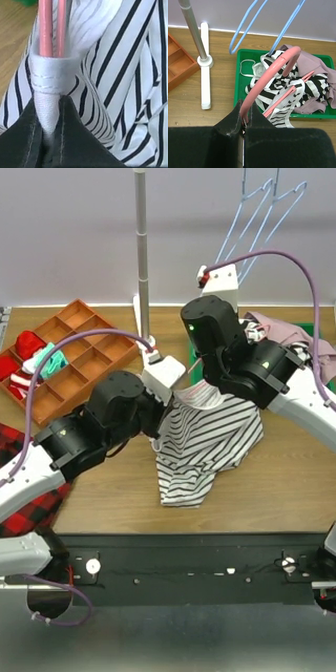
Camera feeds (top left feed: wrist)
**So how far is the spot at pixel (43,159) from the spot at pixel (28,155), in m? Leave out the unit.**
0.005

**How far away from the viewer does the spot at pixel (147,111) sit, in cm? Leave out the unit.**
37.6

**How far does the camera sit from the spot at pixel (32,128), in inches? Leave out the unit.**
4.0

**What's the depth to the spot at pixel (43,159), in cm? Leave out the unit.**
8.5

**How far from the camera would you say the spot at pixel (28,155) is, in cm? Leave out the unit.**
8.2

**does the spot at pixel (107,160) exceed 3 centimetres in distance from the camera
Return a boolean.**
true

